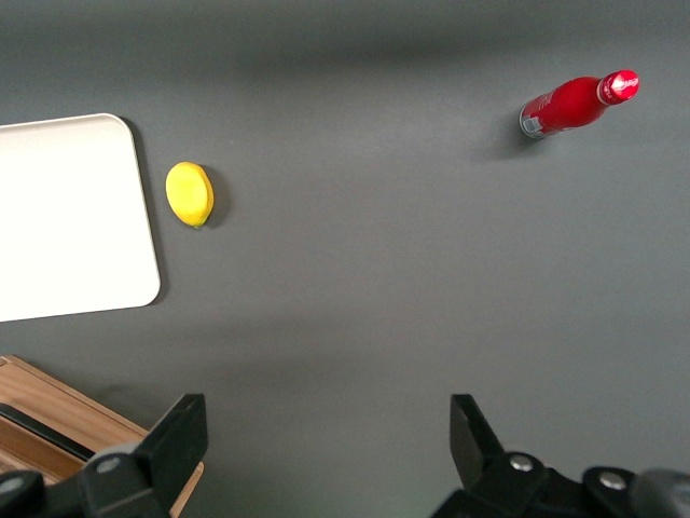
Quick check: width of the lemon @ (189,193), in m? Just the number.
0.060
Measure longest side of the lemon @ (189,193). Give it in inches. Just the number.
3.4
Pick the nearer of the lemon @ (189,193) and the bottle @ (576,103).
bottle
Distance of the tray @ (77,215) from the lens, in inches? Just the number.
22.9
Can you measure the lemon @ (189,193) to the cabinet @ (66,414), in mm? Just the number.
362
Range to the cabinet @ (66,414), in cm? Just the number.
58.0
